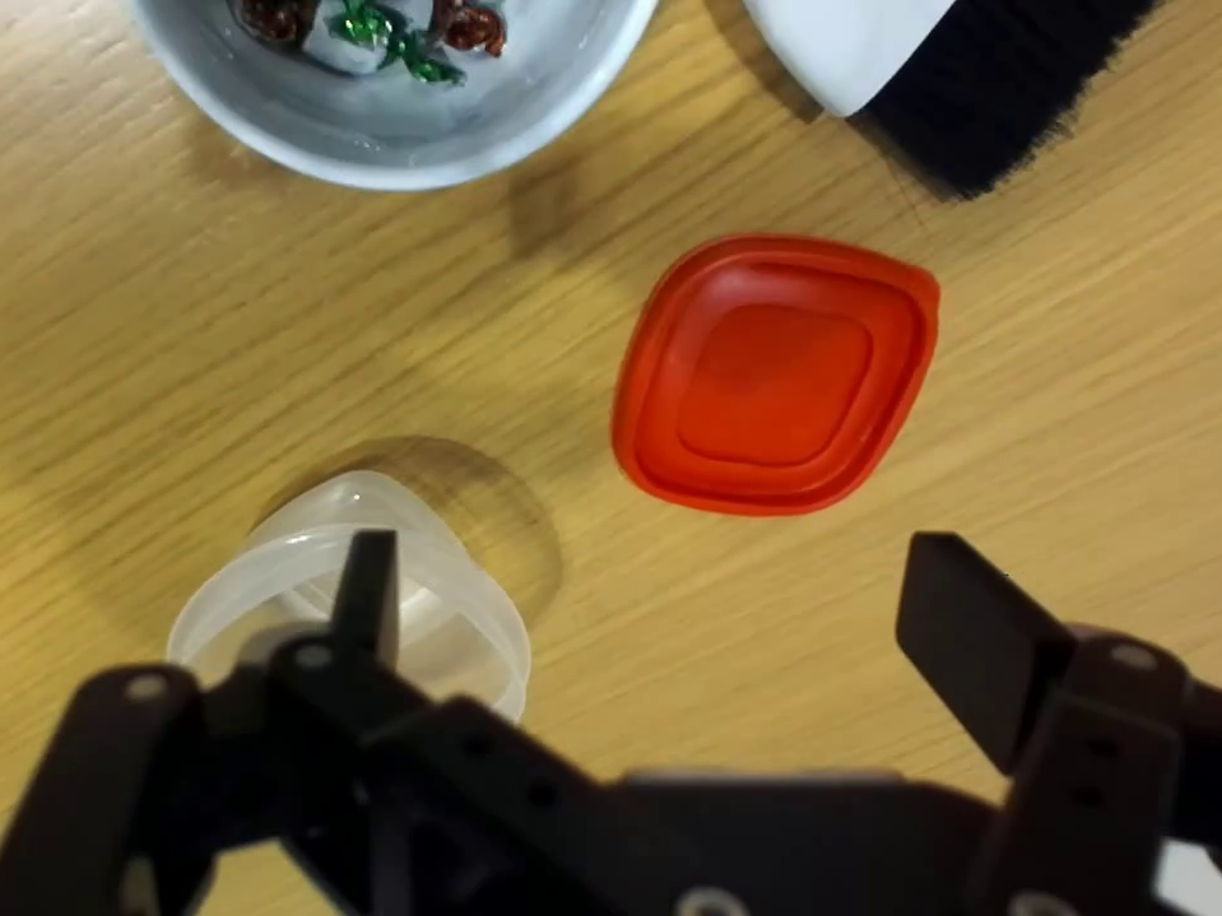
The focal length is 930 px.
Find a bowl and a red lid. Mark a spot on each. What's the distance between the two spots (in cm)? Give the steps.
Bowl: at (382, 131), depth ≈ 23.5 cm
Red lid: at (785, 333), depth ≈ 34.5 cm
Offset in the image plane ≈ 14.2 cm
Depth offset = 34.5 − 23.5 = 11.0 cm
Straight-line distance = √(offset in the image plane² + depth offset²) = √(14.2² + 11.0²) = 18.0 cm
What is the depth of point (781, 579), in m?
0.418
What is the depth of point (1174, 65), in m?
0.307
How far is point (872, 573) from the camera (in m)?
0.421
